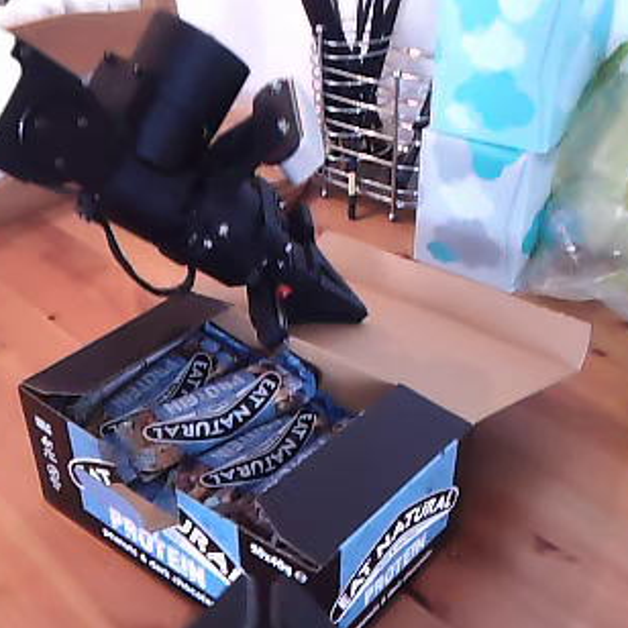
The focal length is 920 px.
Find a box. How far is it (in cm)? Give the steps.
Position in the image: (522, 37)
Endpoints: (439, 26), (604, 54)
Size in pixels = sqrt((604 - 439)^2 + (54 - 26)^2) = 167 px
True size: about 13.0 cm
Distance = focal length * true size / size in pixels = 920 * 13.0 / 167 = 71.6 cm
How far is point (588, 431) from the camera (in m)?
0.64
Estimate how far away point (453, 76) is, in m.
0.72
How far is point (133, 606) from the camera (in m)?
0.54
